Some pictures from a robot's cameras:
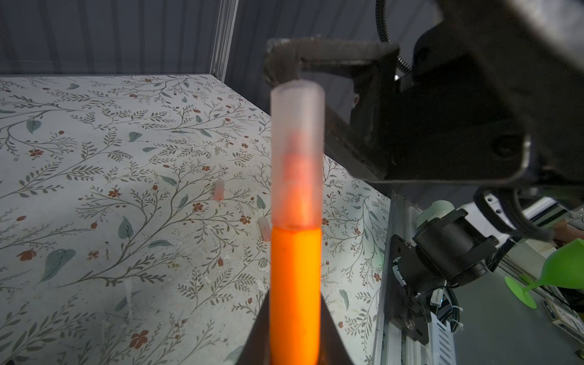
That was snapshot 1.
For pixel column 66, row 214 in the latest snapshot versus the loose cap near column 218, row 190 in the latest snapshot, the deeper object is the loose cap near column 218, row 190 in the latest snapshot.
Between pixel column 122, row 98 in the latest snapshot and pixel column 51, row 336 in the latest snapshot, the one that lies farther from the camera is pixel column 122, row 98 in the latest snapshot.
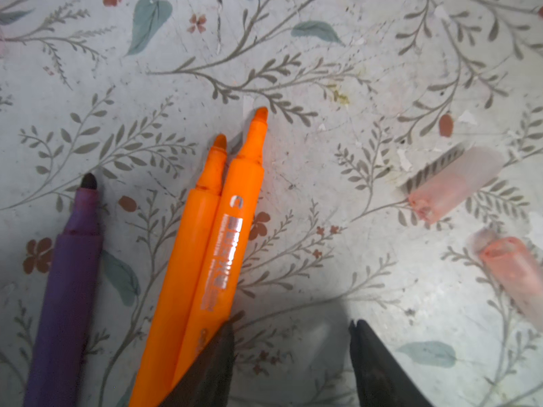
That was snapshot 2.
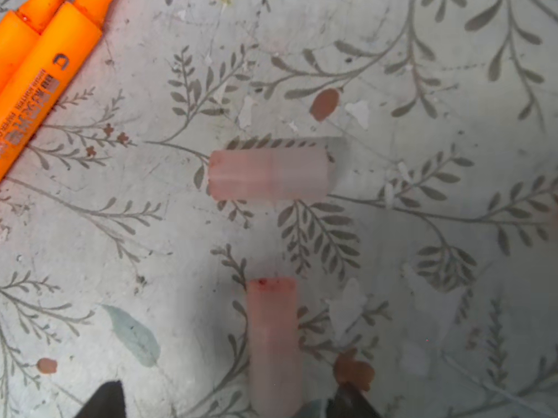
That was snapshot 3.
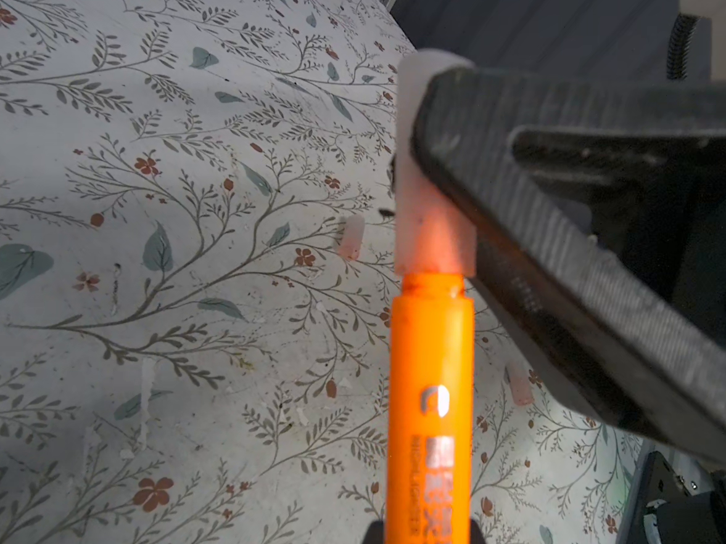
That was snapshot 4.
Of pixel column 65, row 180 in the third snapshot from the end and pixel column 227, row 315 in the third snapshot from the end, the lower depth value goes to pixel column 227, row 315 in the third snapshot from the end.
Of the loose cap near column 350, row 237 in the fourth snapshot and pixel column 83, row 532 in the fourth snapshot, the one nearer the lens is pixel column 83, row 532 in the fourth snapshot.
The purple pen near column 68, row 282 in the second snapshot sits 10.6 cm from the camera.
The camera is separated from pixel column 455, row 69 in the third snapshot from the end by 10.4 cm.
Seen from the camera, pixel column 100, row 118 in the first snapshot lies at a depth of 36.4 cm.
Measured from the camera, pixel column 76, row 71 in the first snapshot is 44.9 cm away.
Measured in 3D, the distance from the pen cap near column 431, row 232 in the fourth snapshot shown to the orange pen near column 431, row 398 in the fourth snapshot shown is 2.6 cm.
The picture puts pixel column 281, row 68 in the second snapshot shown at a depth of 11.5 cm.
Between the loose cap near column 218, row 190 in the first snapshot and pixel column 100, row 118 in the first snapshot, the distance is 24.5 cm.
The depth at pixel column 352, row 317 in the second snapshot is 10.0 cm.
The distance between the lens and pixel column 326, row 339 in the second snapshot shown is 10.1 cm.
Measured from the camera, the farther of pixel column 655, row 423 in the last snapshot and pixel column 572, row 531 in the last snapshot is pixel column 572, row 531 in the last snapshot.
